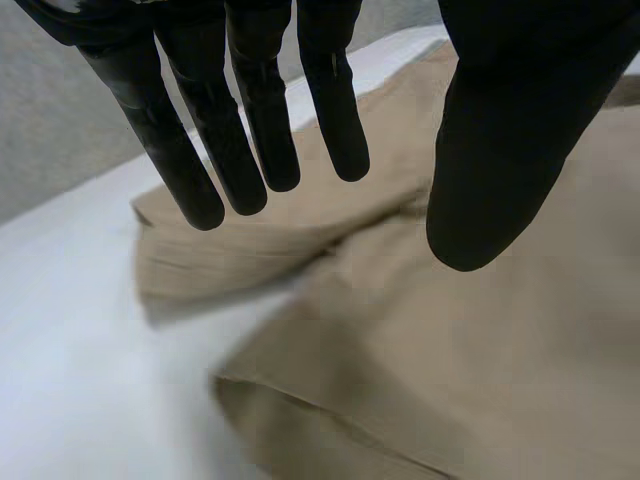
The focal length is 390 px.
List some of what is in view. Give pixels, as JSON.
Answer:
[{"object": "cloth", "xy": [450, 331]}]

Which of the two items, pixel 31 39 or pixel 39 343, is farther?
pixel 31 39

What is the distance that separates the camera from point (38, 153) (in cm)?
56.2

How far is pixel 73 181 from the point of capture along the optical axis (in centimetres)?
59.8

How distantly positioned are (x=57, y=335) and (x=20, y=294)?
108 millimetres

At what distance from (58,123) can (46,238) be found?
0.188 meters

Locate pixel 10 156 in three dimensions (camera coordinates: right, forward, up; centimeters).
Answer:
(-43.1, 54.0, 12.1)

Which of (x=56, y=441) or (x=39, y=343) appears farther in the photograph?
(x=39, y=343)

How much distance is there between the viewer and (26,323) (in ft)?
1.177

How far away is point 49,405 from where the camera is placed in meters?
0.280

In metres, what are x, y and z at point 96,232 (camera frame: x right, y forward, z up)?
(-0.276, 0.480, 0.013)

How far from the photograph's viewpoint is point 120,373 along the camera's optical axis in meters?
0.283

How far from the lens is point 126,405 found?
259 millimetres

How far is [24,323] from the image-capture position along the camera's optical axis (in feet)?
1.180

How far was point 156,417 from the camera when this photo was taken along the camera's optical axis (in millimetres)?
245

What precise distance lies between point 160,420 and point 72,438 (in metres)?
0.063

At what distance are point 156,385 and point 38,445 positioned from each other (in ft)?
0.268
